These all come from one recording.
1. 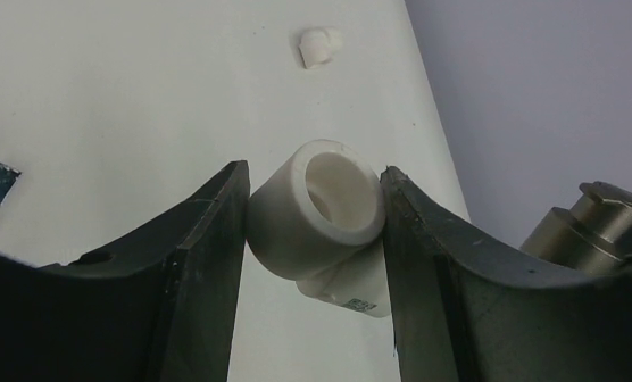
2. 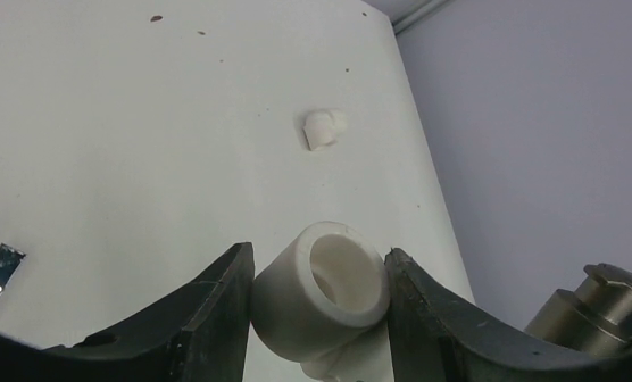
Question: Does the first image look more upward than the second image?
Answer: no

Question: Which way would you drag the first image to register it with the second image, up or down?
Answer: down

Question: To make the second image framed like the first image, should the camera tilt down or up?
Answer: down

